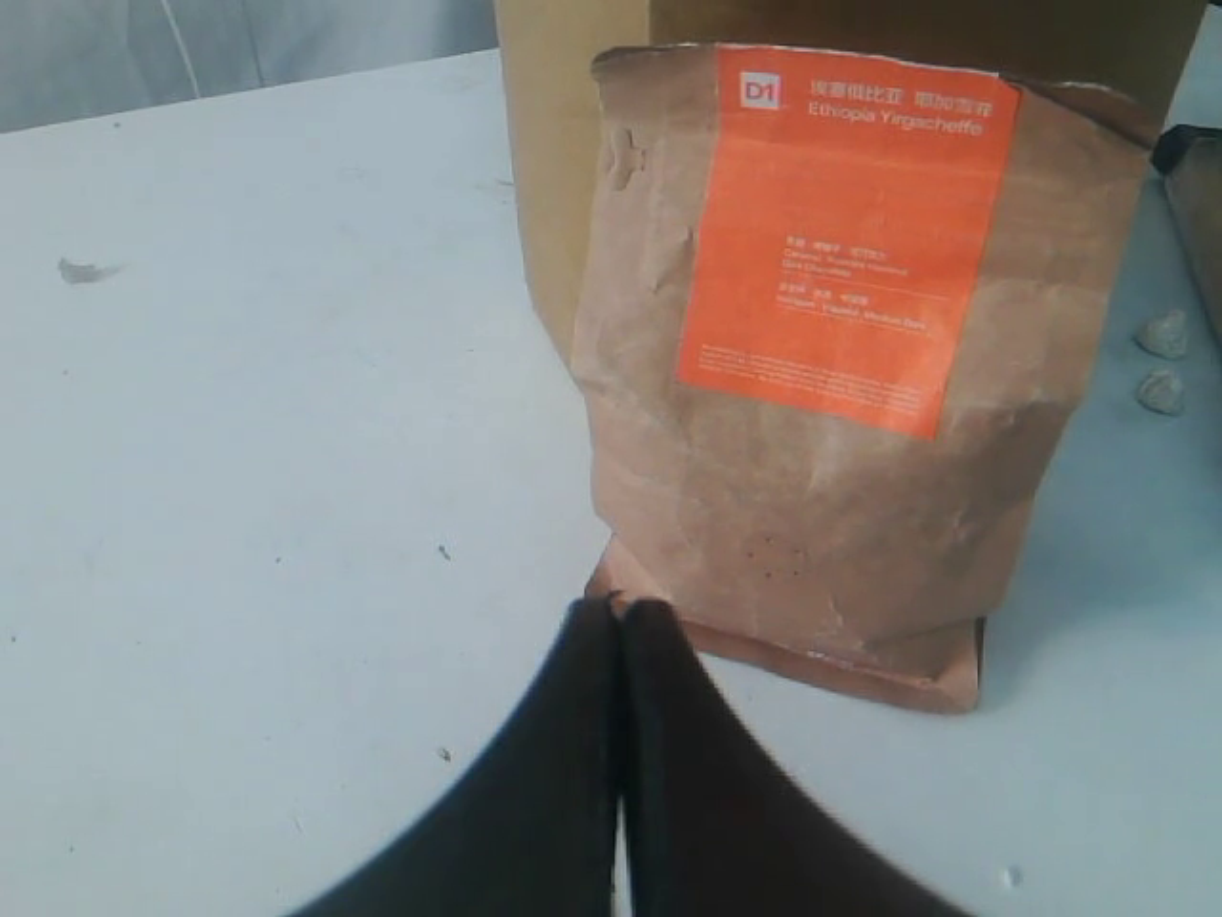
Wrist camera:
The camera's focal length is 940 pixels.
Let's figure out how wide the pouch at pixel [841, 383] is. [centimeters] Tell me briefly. Probably around 13.5 centimetres.
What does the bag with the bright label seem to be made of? Brown kraft paper
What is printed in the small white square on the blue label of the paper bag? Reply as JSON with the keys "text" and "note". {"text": "D1", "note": "The label is orange, not blue."}
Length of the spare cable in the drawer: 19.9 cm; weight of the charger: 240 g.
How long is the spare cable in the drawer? The spare cable in the drawer is 19.9 cm long.
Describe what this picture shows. A brown bag with an orange Ethiopia Yirgacheffe label stands on a white surface in front of a cardboard-coloured object, with dark gripper fingers at the bottom and two small pale lumps to the right.
